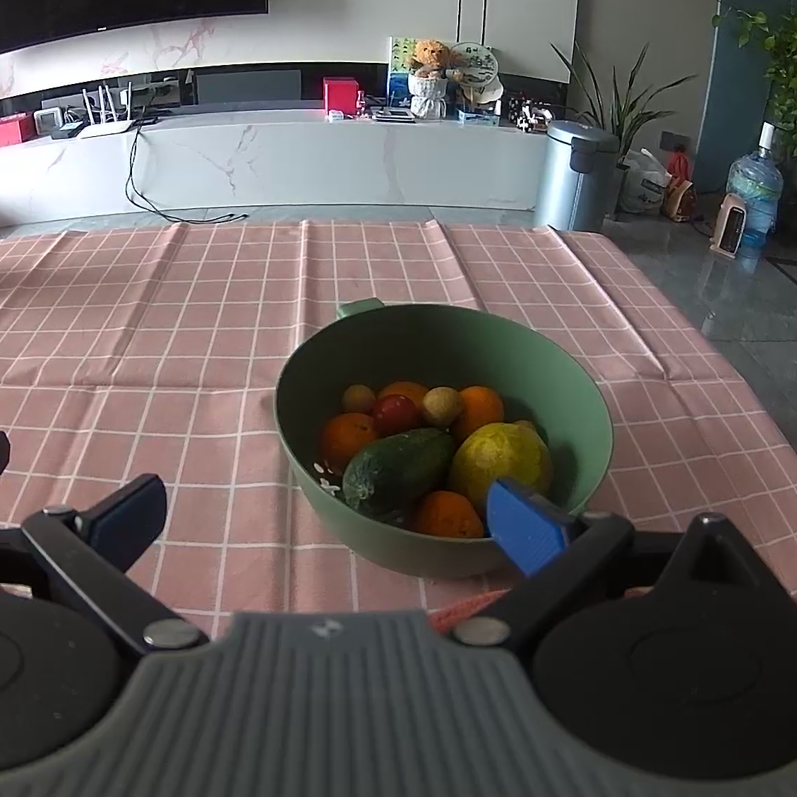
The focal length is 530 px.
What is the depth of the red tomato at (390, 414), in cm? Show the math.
Real size: about 2.9 cm
Opposite edges: (374, 419), (418, 407)
Size in pixels = sqrt((418 - 374)^2 + (419 - 407)^2) = 46 px
Depth = focal length * real size / size in pixels = 530 * 2.9 / 46 = 33.4 cm
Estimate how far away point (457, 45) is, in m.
1.666
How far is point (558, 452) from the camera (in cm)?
31.3
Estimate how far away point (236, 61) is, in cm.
170.1
